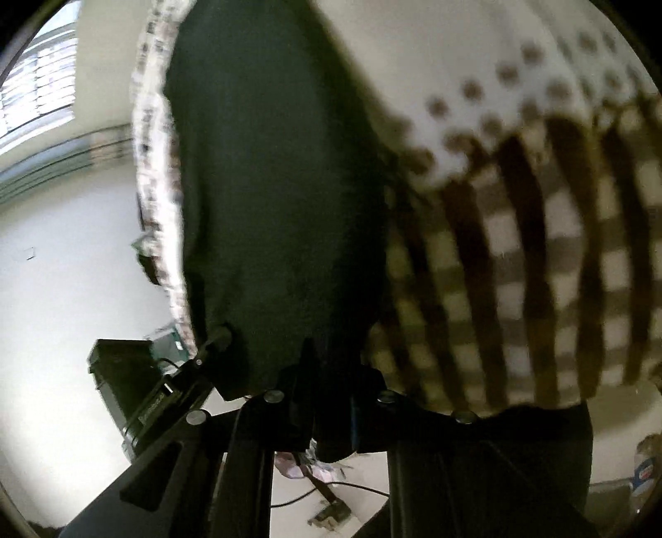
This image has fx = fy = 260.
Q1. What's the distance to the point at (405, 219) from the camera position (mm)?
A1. 144

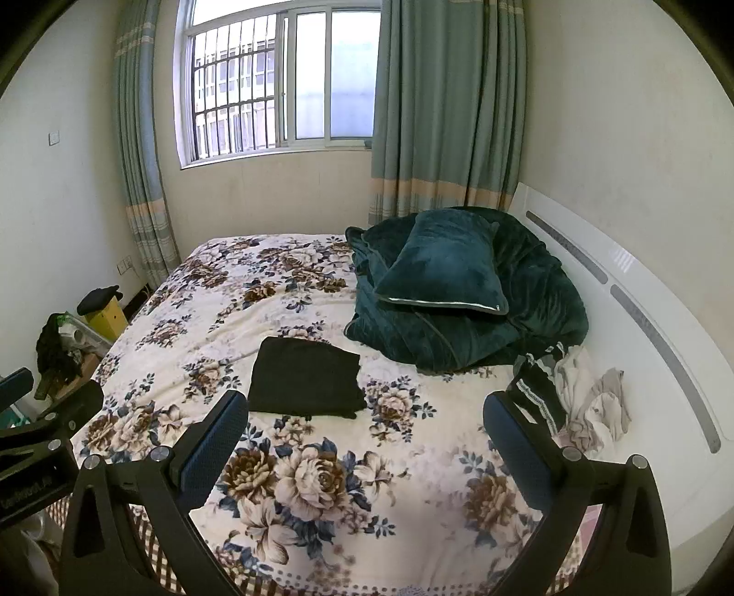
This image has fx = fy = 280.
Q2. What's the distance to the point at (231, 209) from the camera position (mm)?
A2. 1694

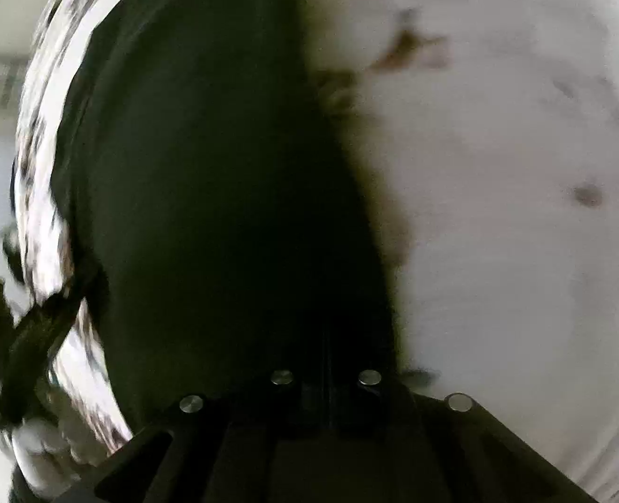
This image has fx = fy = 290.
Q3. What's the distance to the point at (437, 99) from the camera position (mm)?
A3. 108

